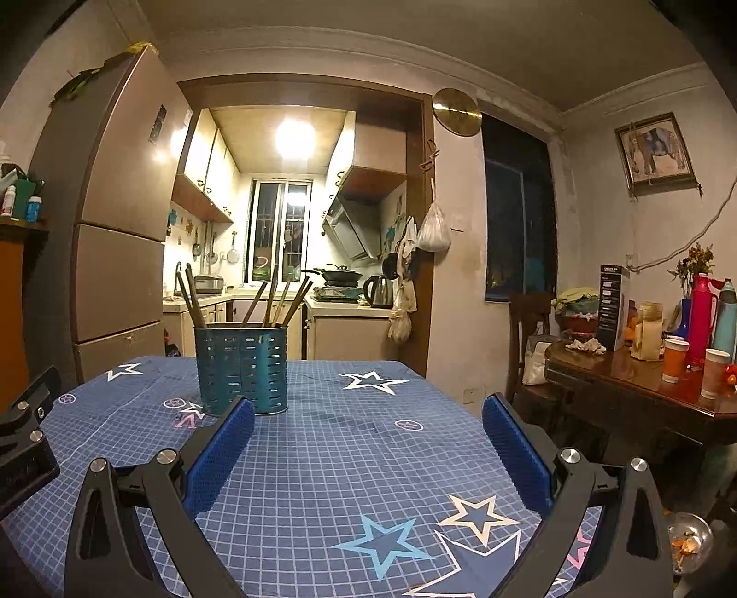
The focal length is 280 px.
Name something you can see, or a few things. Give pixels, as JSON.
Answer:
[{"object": "dark wooden side table", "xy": [645, 391]}]

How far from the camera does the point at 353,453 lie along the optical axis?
324 mm

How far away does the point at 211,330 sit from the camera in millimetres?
372

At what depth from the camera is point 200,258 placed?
2.878 metres

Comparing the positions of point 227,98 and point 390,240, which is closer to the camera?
point 227,98

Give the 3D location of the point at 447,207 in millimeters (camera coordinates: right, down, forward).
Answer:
(432, -579, 1425)

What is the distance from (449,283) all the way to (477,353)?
1.513ft

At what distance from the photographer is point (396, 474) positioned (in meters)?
0.281

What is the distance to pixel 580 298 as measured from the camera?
1.539 metres

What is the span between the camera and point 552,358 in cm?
78.1

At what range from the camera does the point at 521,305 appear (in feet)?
5.292

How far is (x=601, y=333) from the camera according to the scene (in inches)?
34.60

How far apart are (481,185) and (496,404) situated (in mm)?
1723

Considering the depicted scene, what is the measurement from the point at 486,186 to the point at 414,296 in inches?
32.65

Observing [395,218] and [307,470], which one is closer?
[307,470]

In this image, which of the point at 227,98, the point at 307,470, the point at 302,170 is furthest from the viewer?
the point at 302,170

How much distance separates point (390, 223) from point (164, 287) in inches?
79.06

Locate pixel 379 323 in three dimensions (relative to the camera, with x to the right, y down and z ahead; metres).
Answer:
(0.073, 0.060, 1.689)
